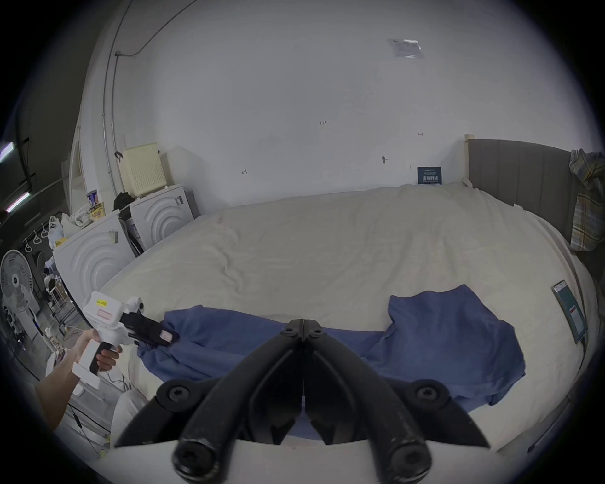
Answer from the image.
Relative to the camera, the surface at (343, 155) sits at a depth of 102 cm.
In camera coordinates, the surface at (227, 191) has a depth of 135 cm.
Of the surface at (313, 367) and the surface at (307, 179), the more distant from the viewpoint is the surface at (307, 179).
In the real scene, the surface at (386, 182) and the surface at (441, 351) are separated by 107 cm, point to point.
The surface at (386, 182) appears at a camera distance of 102 cm.
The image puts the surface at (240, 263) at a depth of 48 cm.
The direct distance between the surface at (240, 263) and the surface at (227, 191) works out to 109 cm.
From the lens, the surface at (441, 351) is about 15 cm away.
